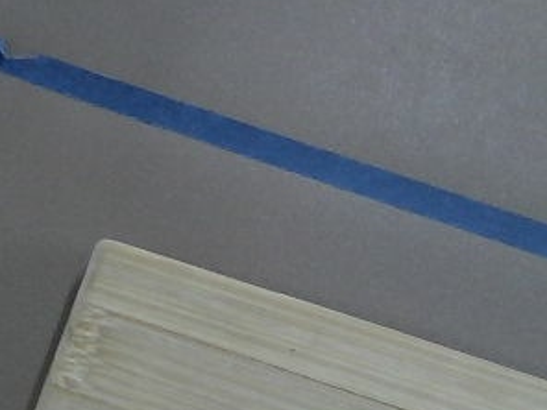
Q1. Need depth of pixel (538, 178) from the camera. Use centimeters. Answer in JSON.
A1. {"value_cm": 26.8}

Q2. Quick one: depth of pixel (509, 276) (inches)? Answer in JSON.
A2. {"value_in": 10.1}

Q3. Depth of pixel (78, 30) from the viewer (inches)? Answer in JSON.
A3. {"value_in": 10.1}

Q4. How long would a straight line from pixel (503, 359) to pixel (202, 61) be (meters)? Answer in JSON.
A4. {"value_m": 0.123}

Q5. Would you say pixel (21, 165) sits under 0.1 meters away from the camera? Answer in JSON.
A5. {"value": false}

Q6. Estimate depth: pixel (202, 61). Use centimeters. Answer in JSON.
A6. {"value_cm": 26.1}

